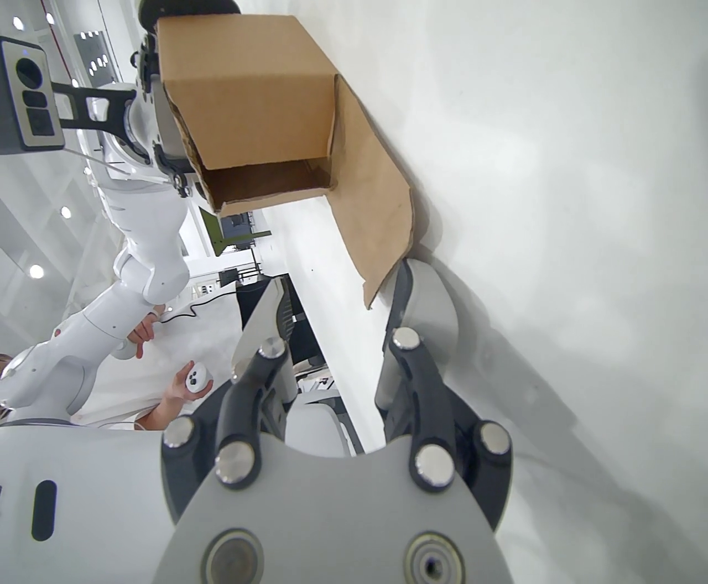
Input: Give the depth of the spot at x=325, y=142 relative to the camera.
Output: 0.153 metres
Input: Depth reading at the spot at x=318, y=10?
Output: 0.124 metres
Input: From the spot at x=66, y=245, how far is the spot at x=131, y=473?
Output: 6.469 metres
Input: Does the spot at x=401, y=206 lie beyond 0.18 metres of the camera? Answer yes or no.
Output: no
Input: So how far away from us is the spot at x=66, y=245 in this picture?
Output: 4.479 metres
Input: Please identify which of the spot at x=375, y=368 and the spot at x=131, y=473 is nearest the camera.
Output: the spot at x=375, y=368
